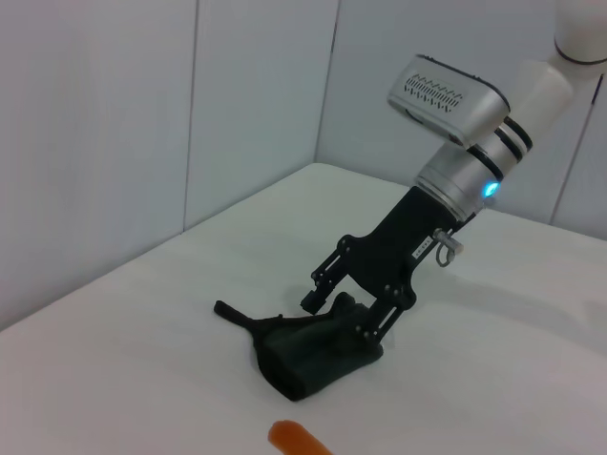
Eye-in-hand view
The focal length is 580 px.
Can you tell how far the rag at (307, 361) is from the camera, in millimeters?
480 millimeters
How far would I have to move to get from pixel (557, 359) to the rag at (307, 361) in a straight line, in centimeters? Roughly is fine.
26 centimeters
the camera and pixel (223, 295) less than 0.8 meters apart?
Yes
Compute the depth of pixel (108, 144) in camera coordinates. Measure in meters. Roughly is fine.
0.53 meters
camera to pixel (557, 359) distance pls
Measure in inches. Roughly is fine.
22 inches
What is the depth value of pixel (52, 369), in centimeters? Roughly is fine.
45 centimeters
